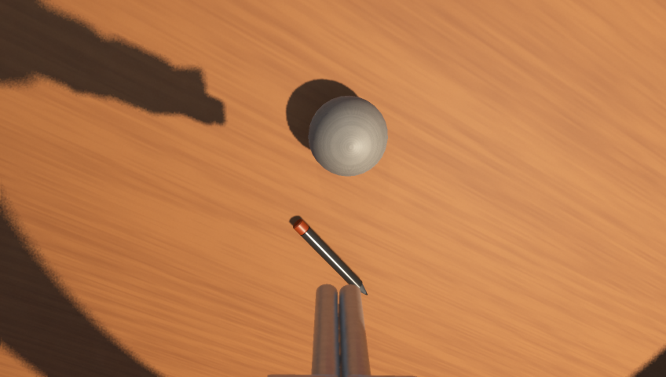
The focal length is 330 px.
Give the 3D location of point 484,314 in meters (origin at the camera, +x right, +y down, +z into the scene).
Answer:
(0.157, 0.130, 0.345)

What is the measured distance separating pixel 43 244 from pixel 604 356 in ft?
1.911

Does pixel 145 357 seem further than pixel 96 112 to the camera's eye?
Yes

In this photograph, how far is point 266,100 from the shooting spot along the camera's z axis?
256 millimetres

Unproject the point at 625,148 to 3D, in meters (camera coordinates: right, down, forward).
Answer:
(0.247, -0.033, 0.282)

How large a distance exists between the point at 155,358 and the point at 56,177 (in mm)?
207

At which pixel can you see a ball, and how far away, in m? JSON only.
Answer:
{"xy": [348, 136], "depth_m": 0.212}

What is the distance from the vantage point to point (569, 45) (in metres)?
0.250

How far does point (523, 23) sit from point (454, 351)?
32.1cm

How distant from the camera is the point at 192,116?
0.848ft

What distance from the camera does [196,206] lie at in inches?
11.31

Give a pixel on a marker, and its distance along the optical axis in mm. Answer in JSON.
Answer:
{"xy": [327, 254], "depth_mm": 298}

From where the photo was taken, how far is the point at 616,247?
1.048ft

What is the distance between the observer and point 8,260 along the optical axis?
0.300 meters

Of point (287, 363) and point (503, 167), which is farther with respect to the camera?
point (287, 363)

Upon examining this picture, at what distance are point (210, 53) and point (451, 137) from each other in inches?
7.73

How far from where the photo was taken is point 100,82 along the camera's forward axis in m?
0.247

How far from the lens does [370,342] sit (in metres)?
0.354

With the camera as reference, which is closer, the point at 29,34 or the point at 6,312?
the point at 29,34
